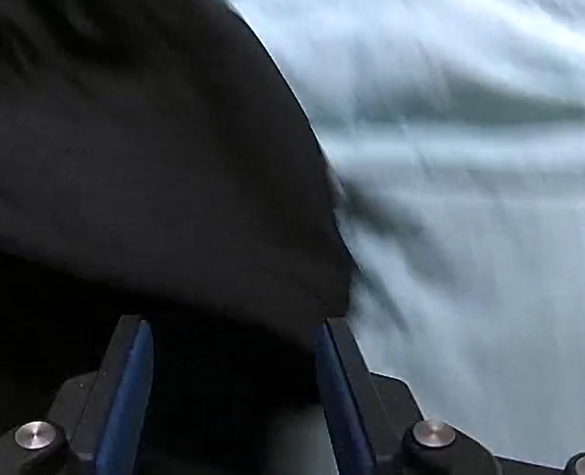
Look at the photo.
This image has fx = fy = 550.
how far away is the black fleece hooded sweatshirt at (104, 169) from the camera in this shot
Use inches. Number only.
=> 7.4
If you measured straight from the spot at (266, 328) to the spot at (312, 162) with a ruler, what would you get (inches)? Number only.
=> 2.6
